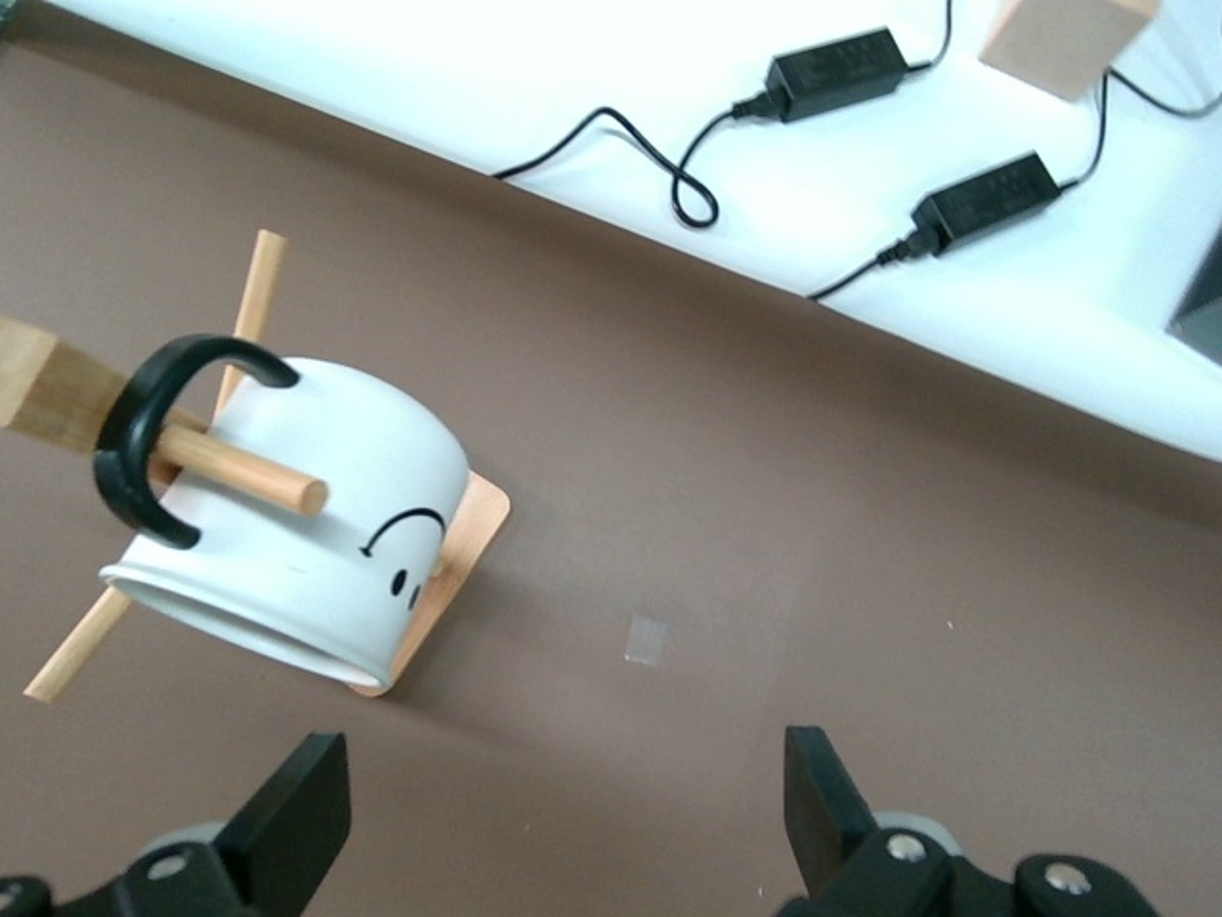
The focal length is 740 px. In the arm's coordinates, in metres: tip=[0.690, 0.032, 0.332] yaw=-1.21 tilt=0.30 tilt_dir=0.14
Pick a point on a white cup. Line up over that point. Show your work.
White cup: at (319, 591)
Where the gripper would land: (571, 662)
Gap right in the picture: about -0.074 m
Gap up in the picture: about 0.037 m
Picture right, in the arm's axes = (cos(yaw), sin(yaw)) = (cos(-1.21), sin(-1.21)) = (0.353, -0.936)
Picture up, in the arm's axes = (-sin(yaw), cos(yaw)) = (0.936, 0.353)
Move = gap right * picture right + gap up * picture up = -0.074 * (0.353, -0.936) + 0.037 * (0.936, 0.353) = (0.009, 0.082) m
New position = tip + move = (0.690, 0.032) + (0.009, 0.082) = (0.699, 0.114) m
Distance to move = sqrt(0.009^2 + 0.082^2) = 0.082 m
Lined up before the move (within 0.02 m)? 0.082 >= 0.02, so no
